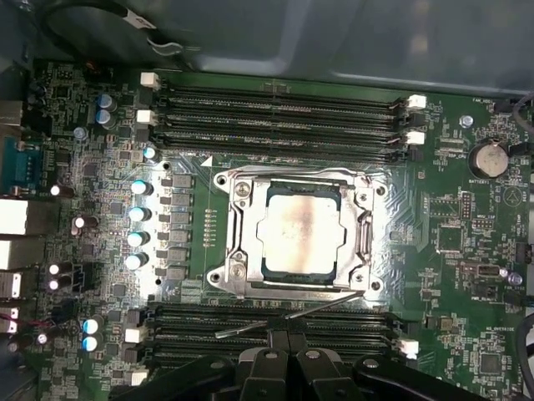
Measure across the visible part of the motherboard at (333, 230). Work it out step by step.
Actual span ≈ 28.7 cm
Edges: (44, 230), (527, 230)
Span in pixels = 527 − 44 = 483 px
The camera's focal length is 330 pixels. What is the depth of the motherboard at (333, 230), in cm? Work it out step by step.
Depth = focal length × actual span ÷ span in pixels = 330 × 28.7 ÷ 483 = 19.6 cm
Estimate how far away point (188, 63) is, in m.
0.192
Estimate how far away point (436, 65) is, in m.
0.174
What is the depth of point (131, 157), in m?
0.191
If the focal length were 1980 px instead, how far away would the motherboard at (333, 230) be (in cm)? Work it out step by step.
Depth = focal length × actual span ÷ span in pixels = 1980 × 28.7 ÷ 483 = 117.7 cm
